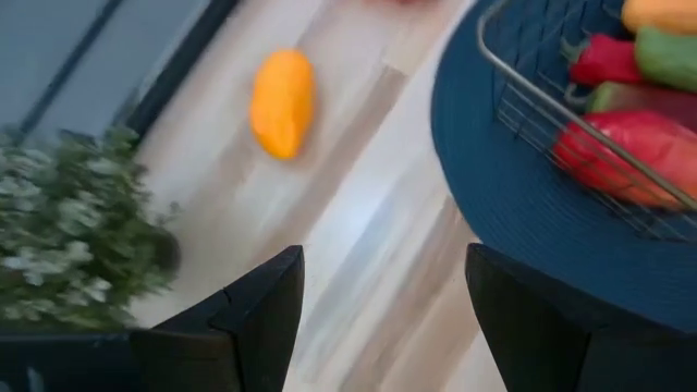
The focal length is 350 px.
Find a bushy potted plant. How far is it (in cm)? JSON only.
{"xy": [88, 249], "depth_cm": 20.5}
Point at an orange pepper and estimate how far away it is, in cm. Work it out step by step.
Position in the image: (281, 109)
Edges: (279, 158), (285, 50)
Span in pixels = √((285 − 279)² + (158 − 50)²) = 108 px
Physical span ≈ 10.7 cm
Distance from the camera = focal length × physical span ÷ span in pixels = 350 × 10.7 ÷ 108 = 34.7 cm
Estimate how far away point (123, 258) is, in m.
0.232
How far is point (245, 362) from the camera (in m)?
0.064
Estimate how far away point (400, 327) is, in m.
0.316
